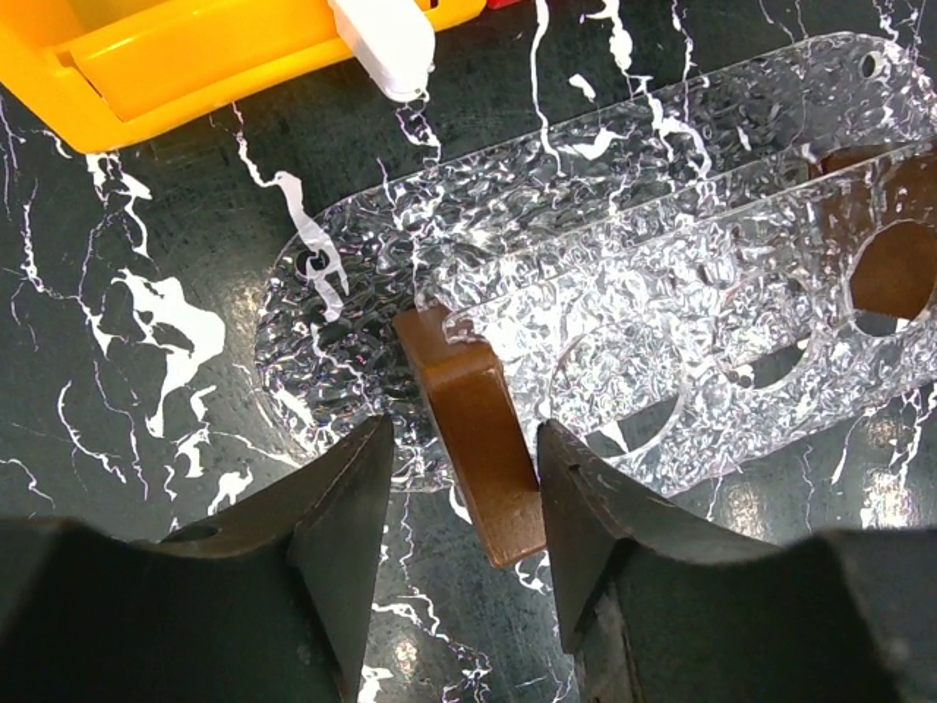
**Question:** So if I just push forward from here, do I pass within 9 mm of the brown block at (460, 377)?
a) No b) Yes
**Answer:** a

**Question:** Which way is the yellow bin at (114, 72) from the gripper, left or right?
a) left b) right
**Answer:** a

**Question:** How much further along its pointing direction must the tool tip go to reach the level of the yellow bin at (114, 72)?
a) 32 mm b) 58 mm
**Answer:** b

